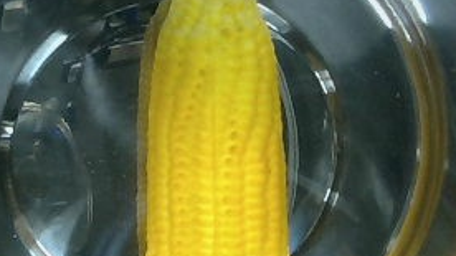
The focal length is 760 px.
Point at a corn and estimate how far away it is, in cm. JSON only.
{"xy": [213, 222], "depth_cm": 24.2}
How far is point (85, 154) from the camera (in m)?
0.30
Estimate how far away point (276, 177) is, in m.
0.24
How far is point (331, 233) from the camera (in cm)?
30.0
